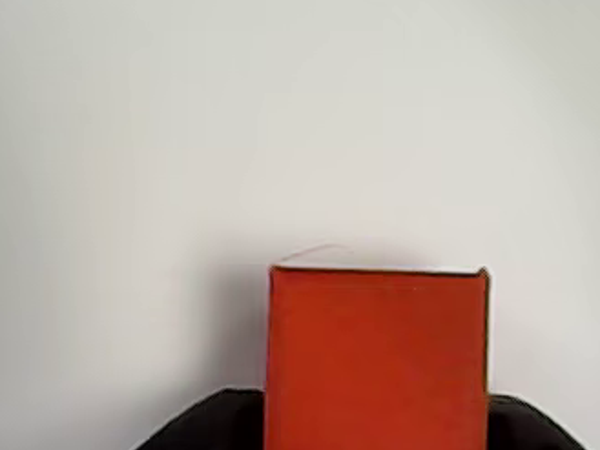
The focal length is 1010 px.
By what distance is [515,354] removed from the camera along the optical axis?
0.386ft

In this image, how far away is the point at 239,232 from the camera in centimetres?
12.3

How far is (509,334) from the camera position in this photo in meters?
0.12

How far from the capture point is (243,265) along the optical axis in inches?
4.79

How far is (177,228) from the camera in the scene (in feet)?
0.41

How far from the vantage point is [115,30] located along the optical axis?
0.13 meters
